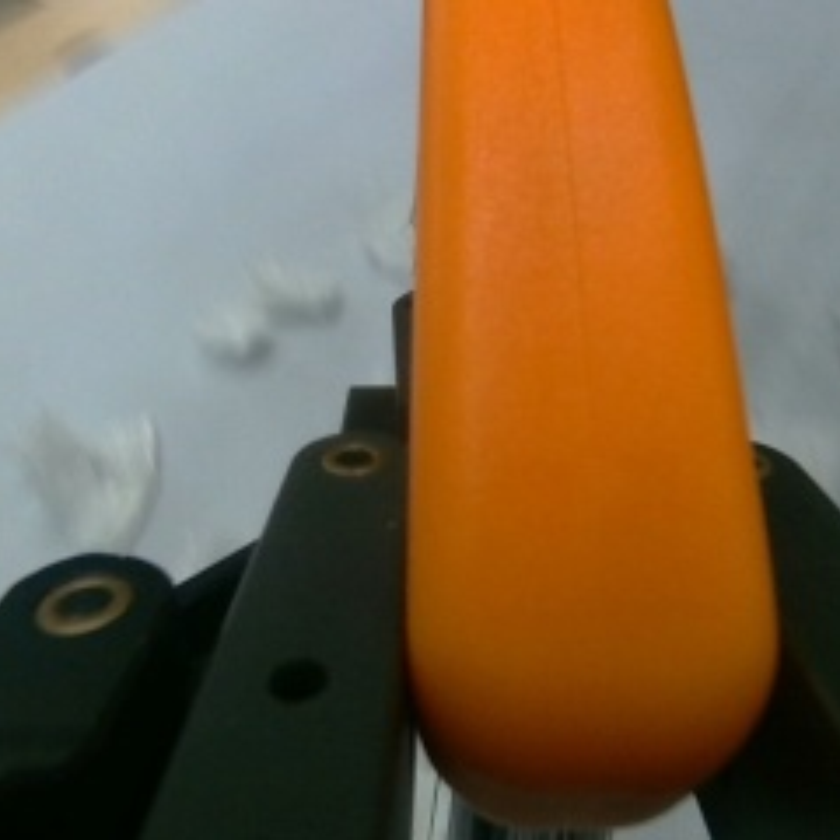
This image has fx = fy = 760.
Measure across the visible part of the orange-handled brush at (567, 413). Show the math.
Real span ≈ 3.0 cm
Edge pixels: (414, 413), (740, 413)
Span in the image = 740 - 414 = 326 px
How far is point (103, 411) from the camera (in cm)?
24.7
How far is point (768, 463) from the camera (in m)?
0.09
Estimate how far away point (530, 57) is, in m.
0.08
